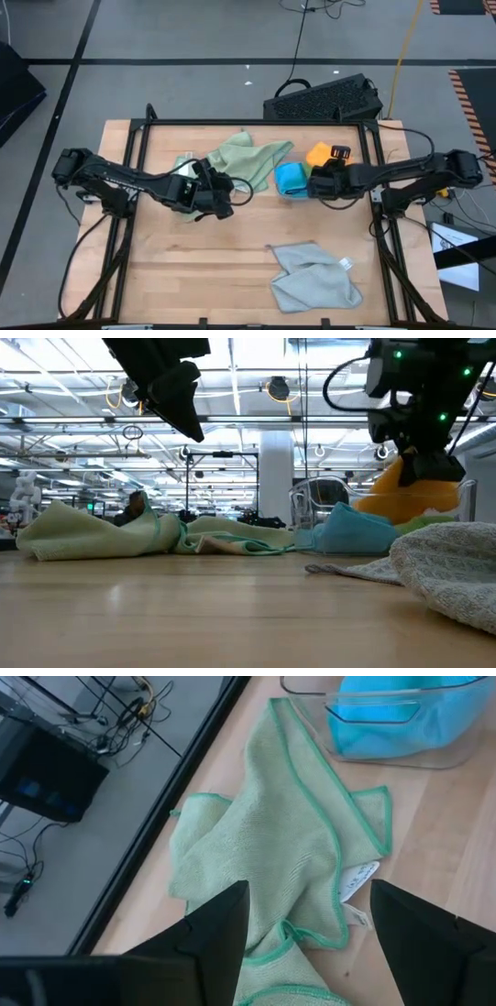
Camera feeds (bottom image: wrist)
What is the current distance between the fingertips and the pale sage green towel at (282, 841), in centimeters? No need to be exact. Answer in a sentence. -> The distance separating the pale sage green towel at (282, 841) from the fingertips is 18cm.
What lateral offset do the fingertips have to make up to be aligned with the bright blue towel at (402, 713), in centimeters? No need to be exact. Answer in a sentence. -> The side offset from the fingertips to the bright blue towel at (402, 713) works out to 9cm to the right.
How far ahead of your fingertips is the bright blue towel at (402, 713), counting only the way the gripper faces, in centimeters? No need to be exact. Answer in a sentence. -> Ignoring sideways offset, the bright blue towel at (402, 713) is ahead of the fingertips along the gripper's pointing direction by 19cm.
